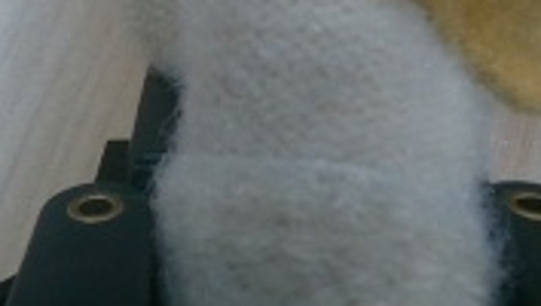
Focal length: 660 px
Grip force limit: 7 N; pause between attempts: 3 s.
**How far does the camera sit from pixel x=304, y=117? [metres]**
0.07 metres

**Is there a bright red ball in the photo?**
No, there isn't.

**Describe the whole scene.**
A blurry close-up shows fuzzy, light grey material in the middle, with dark parts on either side that have brassy rings around their holes. Something yellowish-brown is in the top right corner, and a pale, faintly streaked surface is behind.

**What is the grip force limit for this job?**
7 N

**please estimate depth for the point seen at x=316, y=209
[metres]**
0.07 metres

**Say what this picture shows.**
A fuzzy, pale grey piece of material fills the middle of a close-up view, between dark parts with metal-rimmed holes.

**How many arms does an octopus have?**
Eight arms

